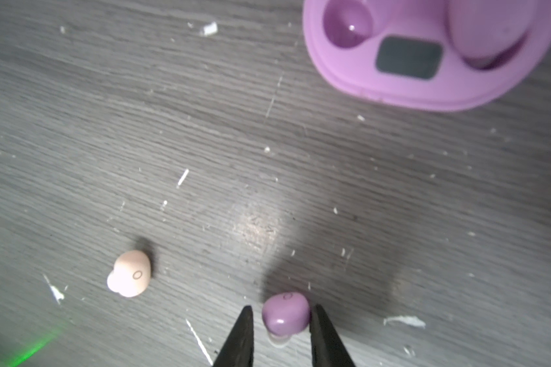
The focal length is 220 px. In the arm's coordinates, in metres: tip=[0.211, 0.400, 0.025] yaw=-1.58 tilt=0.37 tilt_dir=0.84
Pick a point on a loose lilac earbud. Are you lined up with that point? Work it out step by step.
Loose lilac earbud: pixel (285, 314)
Spot straight below the gripper: (281, 316)
Gap right in the image ~ 0.003 m
Gap up in the image ~ 0.004 m
Image right, in the arm's axes = (cos(yaw), sin(yaw)) = (cos(-1.58), sin(-1.58)) = (-0.009, -1.000)
Image up, in the arm's axes = (-sin(yaw), cos(yaw)) = (1.000, -0.009)
Move = gap right * image right + gap up * image up = 0.003 * (-0.009, -1.000) + 0.004 * (1.000, -0.009) = (0.004, -0.003) m
Goal = tip + move = (0.211, 0.400) + (0.004, -0.003) = (0.215, 0.397) m
Distance to move = sqrt(0.004**2 + (-0.003)**2) = 0.005 m
Lined up (within 0.02 m)? 0.005 < 0.02, so yes
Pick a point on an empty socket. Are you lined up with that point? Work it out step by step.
Empty socket: pixel (349, 23)
Spot straight below the gripper: (281, 316)
Gap right in the image ~ 0.022 m
Gap up in the image ~ 0.099 m
Image right, in the arm's axes = (cos(yaw), sin(yaw)) = (cos(-1.58), sin(-1.58)) = (-0.009, -1.000)
Image up, in the arm's axes = (-sin(yaw), cos(yaw)) = (1.000, -0.009)
Move = gap right * image right + gap up * image up = 0.022 * (-0.009, -1.000) + 0.099 * (1.000, -0.009) = (0.099, -0.023) m
Goal = tip + move = (0.211, 0.400) + (0.099, -0.023) = (0.310, 0.377) m
Distance to move = sqrt(0.099**2 + (-0.023)**2) = 0.102 m
Lined up (within 0.02 m)? 0.102 >= 0.02, so no
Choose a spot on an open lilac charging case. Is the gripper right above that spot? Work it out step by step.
Open lilac charging case: pixel (458, 91)
Spot straight below the gripper: (281, 316)
Gap right in the image ~ 0.049 m
Gap up in the image ~ 0.081 m
Image right, in the arm's axes = (cos(yaw), sin(yaw)) = (cos(-1.58), sin(-1.58)) = (-0.009, -1.000)
Image up, in the arm's axes = (-sin(yaw), cos(yaw)) = (1.000, -0.009)
Move = gap right * image right + gap up * image up = 0.049 * (-0.009, -1.000) + 0.081 * (1.000, -0.009) = (0.081, -0.050) m
Goal = tip + move = (0.211, 0.400) + (0.081, -0.050) = (0.292, 0.350) m
Distance to move = sqrt(0.081**2 + (-0.050)**2) = 0.095 m
Lined up (within 0.02 m)? 0.095 >= 0.02, so no
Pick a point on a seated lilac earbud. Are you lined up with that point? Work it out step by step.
Seated lilac earbud: pixel (482, 27)
Spot straight below the gripper: (281, 316)
Gap right in the image ~ 0.050 m
Gap up in the image ~ 0.092 m
Image right, in the arm's axes = (cos(yaw), sin(yaw)) = (cos(-1.58), sin(-1.58)) = (-0.009, -1.000)
Image up, in the arm's axes = (-sin(yaw), cos(yaw)) = (1.000, -0.009)
Move = gap right * image right + gap up * image up = 0.050 * (-0.009, -1.000) + 0.092 * (1.000, -0.009) = (0.092, -0.051) m
Goal = tip + move = (0.211, 0.400) + (0.092, -0.051) = (0.303, 0.349) m
Distance to move = sqrt(0.092**2 + (-0.051)**2) = 0.105 m
Lined up (within 0.02 m)? 0.105 >= 0.02, so no
